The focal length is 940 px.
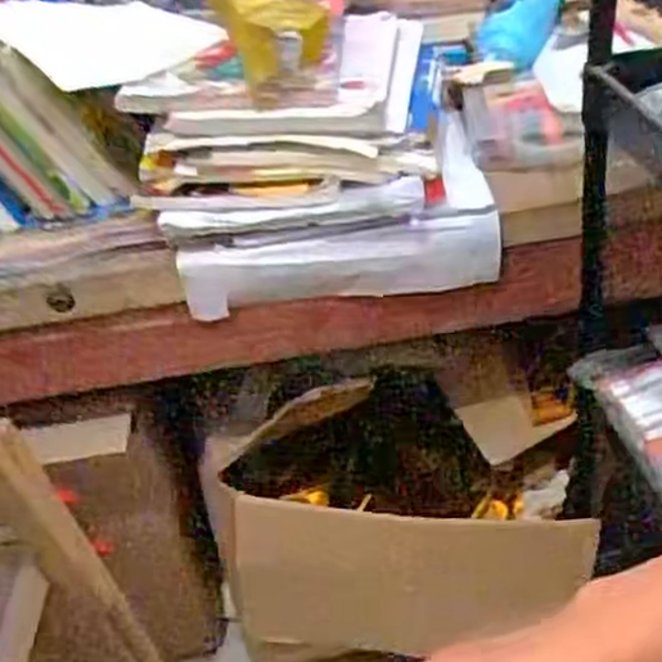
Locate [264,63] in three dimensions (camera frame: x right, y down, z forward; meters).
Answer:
(-0.049, -0.203, 0.738)

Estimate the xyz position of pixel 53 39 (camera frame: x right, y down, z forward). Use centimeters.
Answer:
(-24.1, -25.4, 86.9)

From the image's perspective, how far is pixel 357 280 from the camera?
0.783m

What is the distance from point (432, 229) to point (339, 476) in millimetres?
282

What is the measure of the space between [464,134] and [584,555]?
1.283 feet

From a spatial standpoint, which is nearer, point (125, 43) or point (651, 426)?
point (651, 426)

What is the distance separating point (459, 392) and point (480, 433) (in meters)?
0.052

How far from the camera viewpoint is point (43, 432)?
875mm

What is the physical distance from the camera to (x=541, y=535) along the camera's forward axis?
81.3cm

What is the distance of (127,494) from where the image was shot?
856 mm

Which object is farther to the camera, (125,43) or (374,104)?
(125,43)

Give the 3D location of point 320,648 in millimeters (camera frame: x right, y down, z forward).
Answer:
(-10, 316, 923)

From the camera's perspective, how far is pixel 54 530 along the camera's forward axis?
783 mm

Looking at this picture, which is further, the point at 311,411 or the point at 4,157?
the point at 311,411

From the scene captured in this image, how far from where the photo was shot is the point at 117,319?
788mm

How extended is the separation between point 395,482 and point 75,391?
0.310 meters

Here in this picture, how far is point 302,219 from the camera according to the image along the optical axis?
752mm

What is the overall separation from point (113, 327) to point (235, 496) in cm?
19.2

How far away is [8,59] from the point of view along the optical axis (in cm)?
76.4

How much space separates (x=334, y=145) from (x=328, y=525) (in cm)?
33.5

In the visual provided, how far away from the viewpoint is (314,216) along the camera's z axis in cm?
75.0
